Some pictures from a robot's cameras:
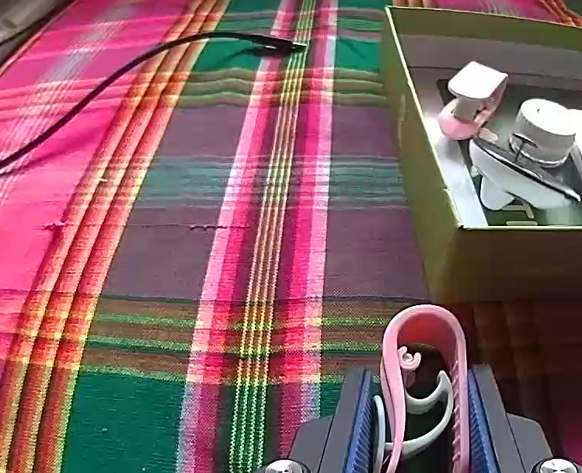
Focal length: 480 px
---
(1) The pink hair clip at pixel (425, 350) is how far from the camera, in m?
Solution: 0.119 meters
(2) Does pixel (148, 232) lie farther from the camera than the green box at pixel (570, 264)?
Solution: Yes
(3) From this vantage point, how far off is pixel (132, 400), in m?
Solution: 0.128 meters
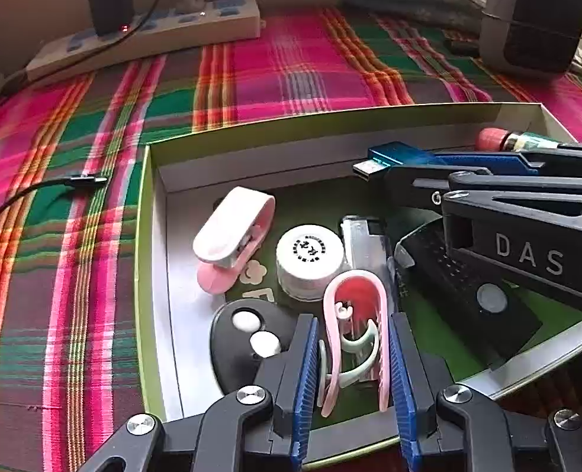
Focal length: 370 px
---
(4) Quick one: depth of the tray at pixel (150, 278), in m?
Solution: 0.133 meters
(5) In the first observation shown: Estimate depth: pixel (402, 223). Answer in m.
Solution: 0.163 meters
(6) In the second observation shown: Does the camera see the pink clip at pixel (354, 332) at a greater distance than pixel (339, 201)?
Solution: No
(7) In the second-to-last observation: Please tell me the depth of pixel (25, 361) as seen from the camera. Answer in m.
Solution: 0.137 meters
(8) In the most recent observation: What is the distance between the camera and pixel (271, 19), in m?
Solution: 0.356 meters
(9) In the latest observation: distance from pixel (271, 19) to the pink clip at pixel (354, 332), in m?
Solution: 0.365 meters
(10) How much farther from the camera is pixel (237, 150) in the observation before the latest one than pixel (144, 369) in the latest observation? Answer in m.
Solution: 0.096 meters
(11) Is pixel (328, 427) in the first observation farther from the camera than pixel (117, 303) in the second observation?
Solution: No
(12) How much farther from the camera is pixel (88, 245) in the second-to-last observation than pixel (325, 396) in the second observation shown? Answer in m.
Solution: 0.057 meters
